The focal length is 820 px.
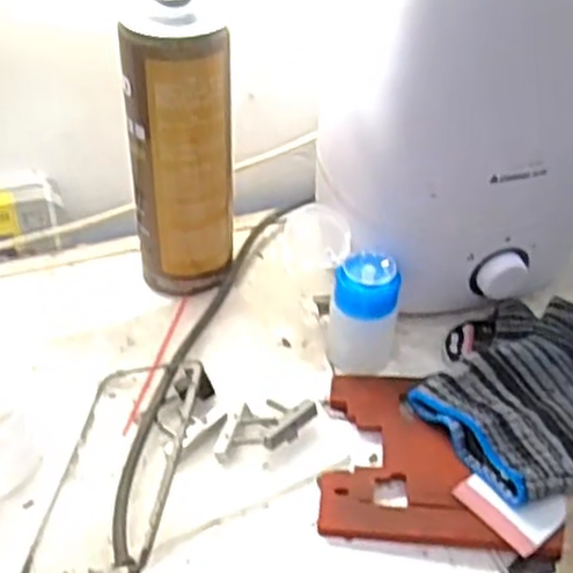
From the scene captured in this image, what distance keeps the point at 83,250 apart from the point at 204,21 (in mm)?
218

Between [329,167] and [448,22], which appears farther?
[329,167]

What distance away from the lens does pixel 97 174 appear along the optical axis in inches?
23.68

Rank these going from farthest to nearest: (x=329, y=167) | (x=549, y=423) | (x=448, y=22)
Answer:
(x=329, y=167) → (x=549, y=423) → (x=448, y=22)

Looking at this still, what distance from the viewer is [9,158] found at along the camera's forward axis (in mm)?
585

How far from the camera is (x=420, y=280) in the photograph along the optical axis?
52.4cm

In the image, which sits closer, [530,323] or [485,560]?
[485,560]

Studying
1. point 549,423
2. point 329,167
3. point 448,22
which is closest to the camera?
point 448,22

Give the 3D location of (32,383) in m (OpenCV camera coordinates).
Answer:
(-0.152, 0.058, 0.505)

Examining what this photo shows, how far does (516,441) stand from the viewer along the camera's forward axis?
465 millimetres

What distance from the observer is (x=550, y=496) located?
1.453ft

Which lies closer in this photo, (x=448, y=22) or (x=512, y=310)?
(x=448, y=22)

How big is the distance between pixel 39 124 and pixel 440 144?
28.8 cm

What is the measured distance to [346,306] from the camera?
0.508 m

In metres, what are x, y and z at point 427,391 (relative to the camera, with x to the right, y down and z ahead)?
(0.084, 0.062, 0.484)

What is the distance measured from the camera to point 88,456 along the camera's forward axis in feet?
1.541

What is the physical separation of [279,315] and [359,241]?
0.082 metres

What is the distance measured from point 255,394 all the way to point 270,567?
10.6 centimetres

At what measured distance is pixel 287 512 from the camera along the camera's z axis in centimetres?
45.7

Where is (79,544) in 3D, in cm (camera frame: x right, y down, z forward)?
(-10.4, 12.9, 42.4)

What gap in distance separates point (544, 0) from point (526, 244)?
168 mm

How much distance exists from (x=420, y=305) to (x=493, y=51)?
7.42 inches

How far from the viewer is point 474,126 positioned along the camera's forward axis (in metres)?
0.455
